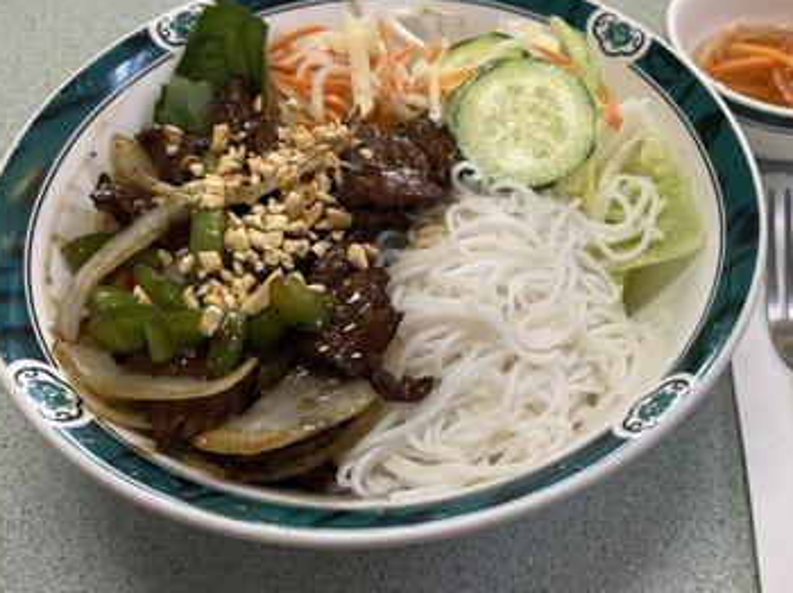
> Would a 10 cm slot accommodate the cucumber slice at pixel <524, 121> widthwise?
Yep.
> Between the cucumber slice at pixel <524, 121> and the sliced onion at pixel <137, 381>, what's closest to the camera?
sliced onion
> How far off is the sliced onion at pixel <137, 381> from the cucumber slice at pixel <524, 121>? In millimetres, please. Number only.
146
